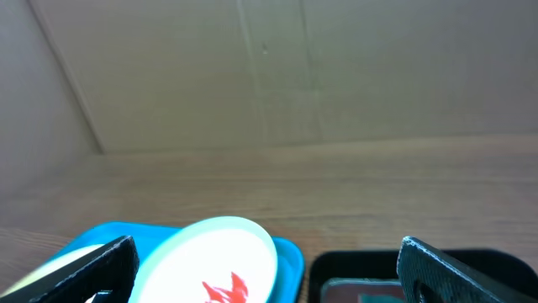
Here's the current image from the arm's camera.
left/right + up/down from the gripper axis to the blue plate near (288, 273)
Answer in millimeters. right: 25, down: 195
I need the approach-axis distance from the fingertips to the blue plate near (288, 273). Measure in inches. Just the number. 6.4
